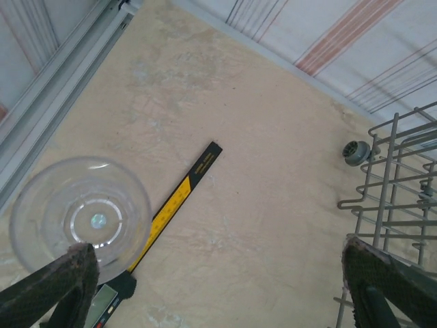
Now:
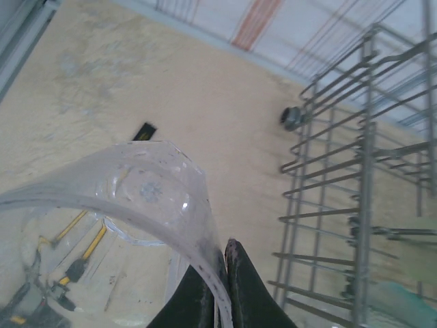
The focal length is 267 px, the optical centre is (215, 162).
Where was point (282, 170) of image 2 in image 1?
[340, 206]
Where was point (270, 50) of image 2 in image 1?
[335, 77]
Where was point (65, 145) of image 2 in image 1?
[132, 157]
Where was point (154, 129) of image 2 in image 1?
[221, 149]
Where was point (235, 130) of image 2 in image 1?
[297, 157]
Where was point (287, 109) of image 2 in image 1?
[353, 143]
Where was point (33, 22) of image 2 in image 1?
[110, 25]
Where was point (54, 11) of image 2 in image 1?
[130, 15]
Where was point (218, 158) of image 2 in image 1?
[279, 186]
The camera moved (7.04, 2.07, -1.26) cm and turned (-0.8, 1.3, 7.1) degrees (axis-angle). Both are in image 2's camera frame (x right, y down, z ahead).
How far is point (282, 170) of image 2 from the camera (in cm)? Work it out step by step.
In image 1: (340, 206)
Lens distortion: small
Corrected for the turn = (340, 206) rotated by (0.8, -1.3, -7.1) degrees = (337, 187)
Shift in x = 337 − 282 = 55 px
Pixels from centre = 337 − 215 = 122 px
Depth = (focal length × move right − pixels from centre × move ahead) / shift = (267 × 7.04 − 122 × (-1.26)) / 55 = (1879.68 − (-153.72)) / 55 = 2033.4 / 55 = 37.0 cm
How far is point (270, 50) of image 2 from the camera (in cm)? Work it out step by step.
In image 1: (335, 77)
Lens distortion: small
Corrected for the turn = (335, 77) rotated by (0.8, -1.3, -7.1) degrees = (317, 60)
Shift in x = 317 − 270 = 47 px
Pixels from centre = 317 − 215 = 102 px
Depth = (focal length × move right − pixels from centre × move ahead) / shift = (267 × 7.04 − 102 × (-1.26)) / 47 = (1879.68 − (-128.52)) / 47 = 2008.2 / 47 = 42.7 cm
